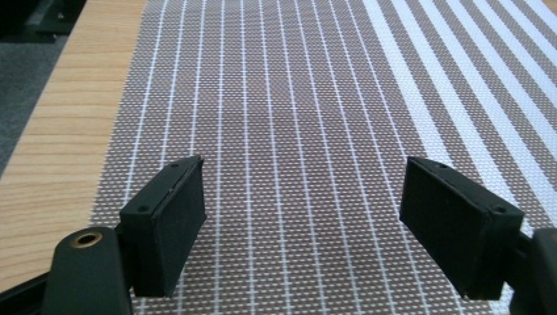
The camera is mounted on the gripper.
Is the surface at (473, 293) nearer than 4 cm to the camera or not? No
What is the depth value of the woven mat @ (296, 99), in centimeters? Roughly 15.4 cm
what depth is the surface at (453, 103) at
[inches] Roughly 6.3 in
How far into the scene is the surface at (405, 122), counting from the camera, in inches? Roughly 5.9 in
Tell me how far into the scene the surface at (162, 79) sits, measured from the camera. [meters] Roughly 0.154 m
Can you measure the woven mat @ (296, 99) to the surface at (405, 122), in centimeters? Roughly 5.9 cm
